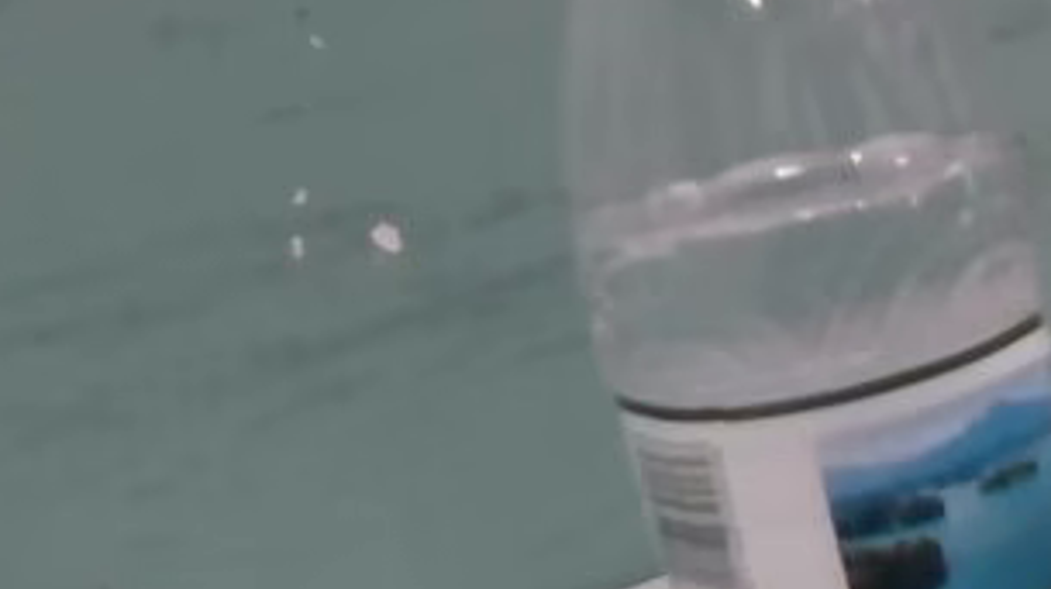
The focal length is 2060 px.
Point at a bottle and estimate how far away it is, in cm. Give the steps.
Position in the image: (866, 373)
Opposite edges: (612, 393), (1039, 298)
Size in pixels = √((1039 - 612)² + (393 - 298)²) = 437 px
Physical size ≈ 6.0 cm
Distance = focal length × physical size / size in pixels = 2060 × 6.0 / 437 = 28.3 cm
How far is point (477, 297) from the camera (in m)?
0.59
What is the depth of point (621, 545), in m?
0.62
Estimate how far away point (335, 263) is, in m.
0.58
